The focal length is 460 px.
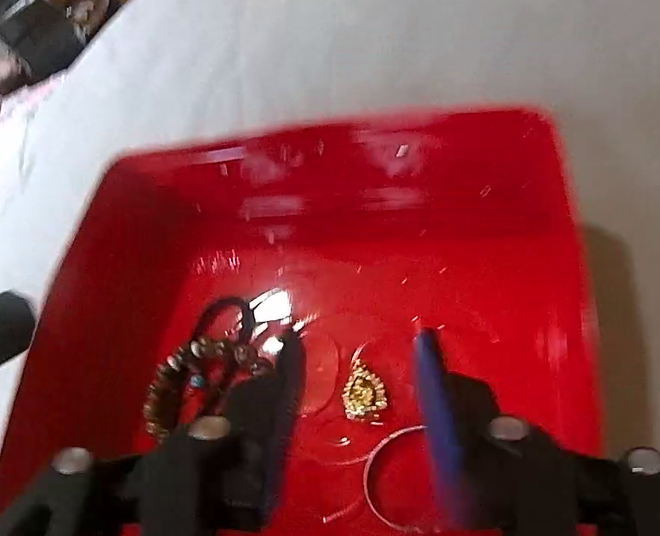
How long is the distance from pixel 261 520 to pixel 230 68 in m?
0.405

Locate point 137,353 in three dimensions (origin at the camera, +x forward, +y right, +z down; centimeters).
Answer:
(25.9, -11.7, 5.3)

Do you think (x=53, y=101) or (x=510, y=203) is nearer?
(x=510, y=203)

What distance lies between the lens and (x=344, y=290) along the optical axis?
0.784 ft

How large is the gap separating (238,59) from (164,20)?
23.5 centimetres

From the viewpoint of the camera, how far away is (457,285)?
0.220m

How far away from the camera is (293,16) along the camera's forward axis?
41.6 centimetres

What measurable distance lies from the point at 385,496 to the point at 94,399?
0.168 metres

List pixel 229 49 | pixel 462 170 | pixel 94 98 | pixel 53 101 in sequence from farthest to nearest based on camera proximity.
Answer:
pixel 53 101
pixel 94 98
pixel 229 49
pixel 462 170

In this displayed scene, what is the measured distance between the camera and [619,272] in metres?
0.193

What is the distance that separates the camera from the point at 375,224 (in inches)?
9.89

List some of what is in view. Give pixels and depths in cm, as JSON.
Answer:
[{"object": "gold pendant", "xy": [365, 390], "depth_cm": 20.6}, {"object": "red tray", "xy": [508, 206], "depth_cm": 22.7}]

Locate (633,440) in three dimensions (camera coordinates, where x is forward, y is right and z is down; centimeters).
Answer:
(15.4, 12.6, 7.7)

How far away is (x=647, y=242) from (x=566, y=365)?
0.091 meters

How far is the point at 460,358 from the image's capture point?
20.1 centimetres

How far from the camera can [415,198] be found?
0.785ft

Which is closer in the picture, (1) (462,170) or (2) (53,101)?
(1) (462,170)

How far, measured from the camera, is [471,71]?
298 millimetres
